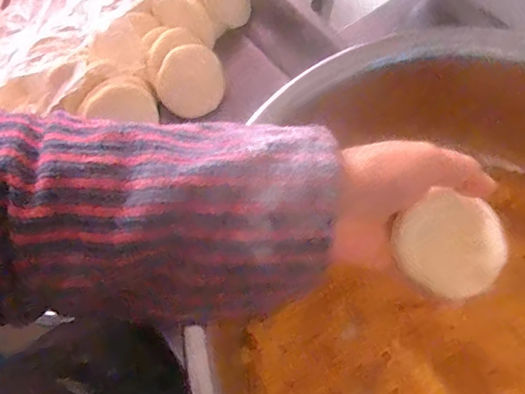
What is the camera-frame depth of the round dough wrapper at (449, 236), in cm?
30.2
